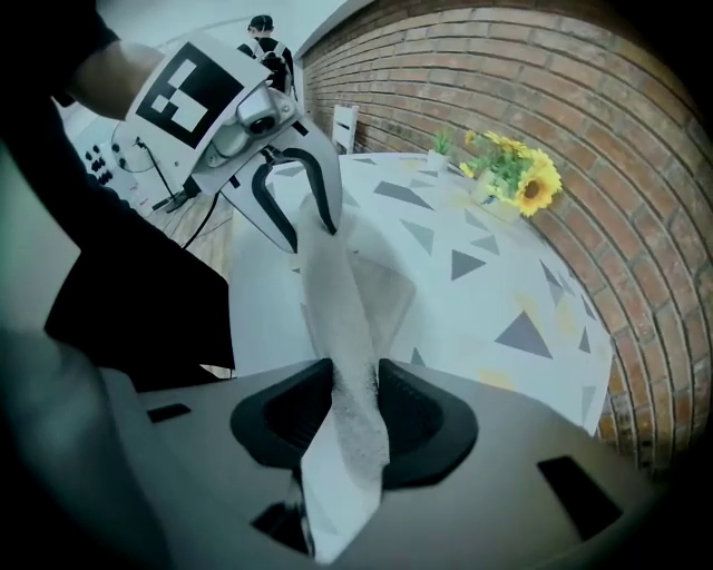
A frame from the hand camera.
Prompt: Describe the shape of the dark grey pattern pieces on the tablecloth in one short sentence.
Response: They are triangles.

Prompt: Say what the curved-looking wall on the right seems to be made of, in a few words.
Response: Reddish-brown bricks

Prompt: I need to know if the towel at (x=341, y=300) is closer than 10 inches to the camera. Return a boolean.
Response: True

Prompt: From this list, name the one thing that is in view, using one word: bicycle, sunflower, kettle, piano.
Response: Sunflower

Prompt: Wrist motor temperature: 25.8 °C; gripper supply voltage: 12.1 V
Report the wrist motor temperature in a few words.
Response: 25.8 °C

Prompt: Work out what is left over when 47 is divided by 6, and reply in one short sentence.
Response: The remainder is 5.

